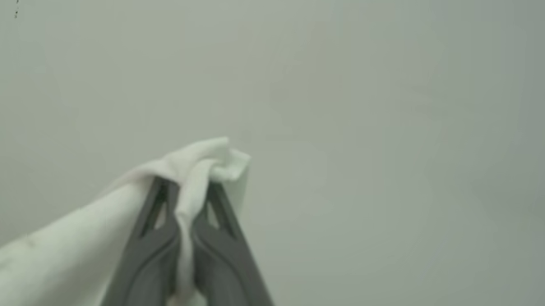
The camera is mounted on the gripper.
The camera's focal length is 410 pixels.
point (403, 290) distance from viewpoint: 53.7 cm
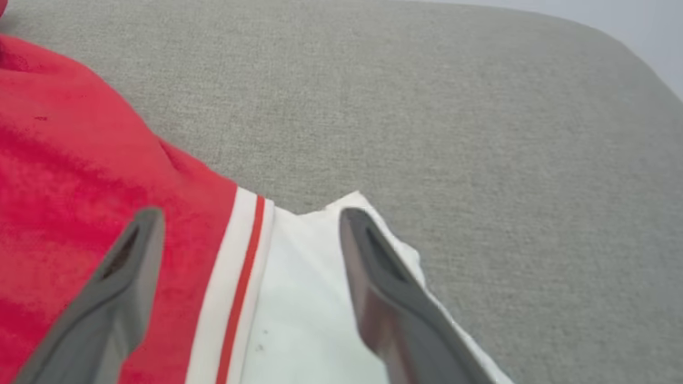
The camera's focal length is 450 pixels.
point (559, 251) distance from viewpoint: 22.6 cm
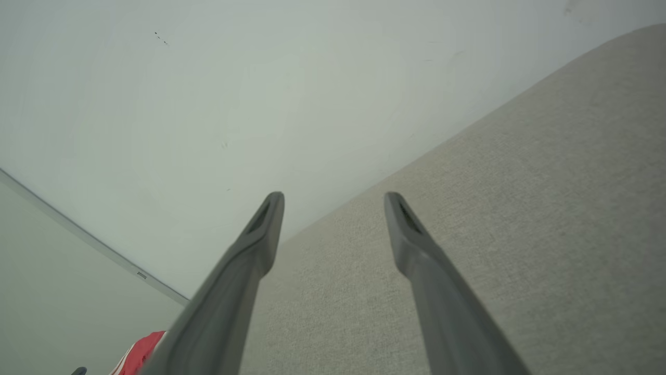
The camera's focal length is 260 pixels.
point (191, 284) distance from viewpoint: 100.4 cm
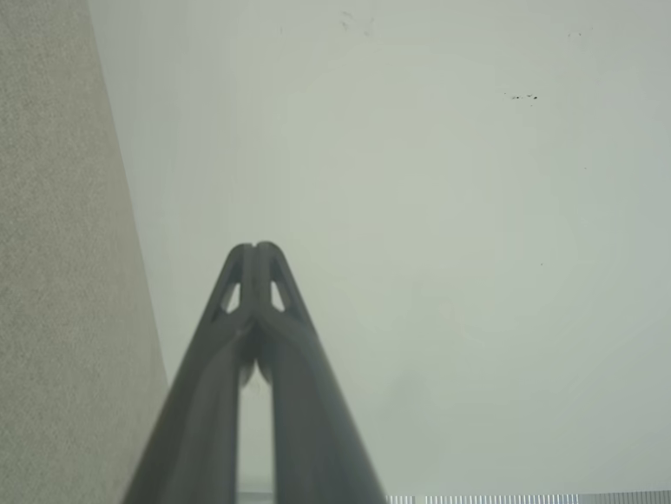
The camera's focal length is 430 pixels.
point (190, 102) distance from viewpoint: 54.7 cm
